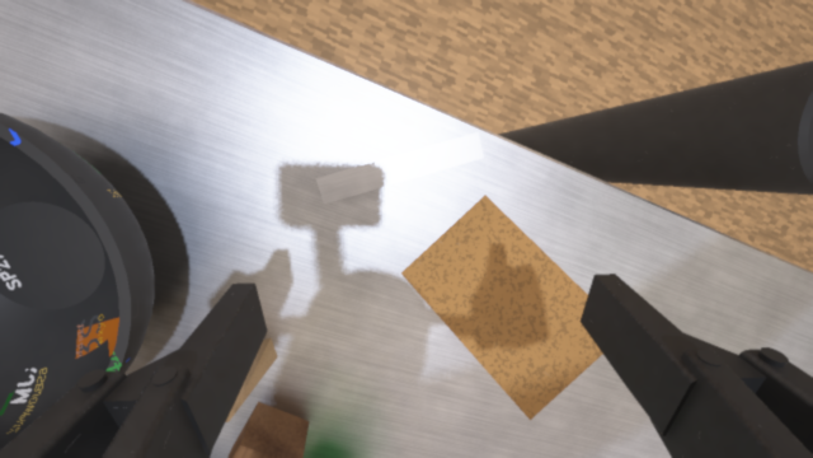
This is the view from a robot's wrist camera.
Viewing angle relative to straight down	13°
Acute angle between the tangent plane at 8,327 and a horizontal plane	30°
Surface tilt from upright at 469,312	64°
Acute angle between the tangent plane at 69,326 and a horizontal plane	30°
